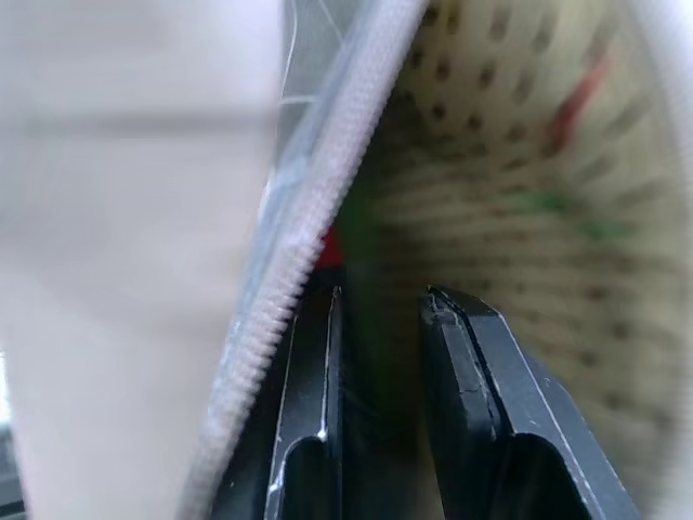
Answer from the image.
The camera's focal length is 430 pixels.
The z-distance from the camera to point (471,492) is 2.4 inches.
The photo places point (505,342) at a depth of 2.7 inches.
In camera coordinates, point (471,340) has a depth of 2.8 inches.
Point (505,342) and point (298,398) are 1.4 inches apart.
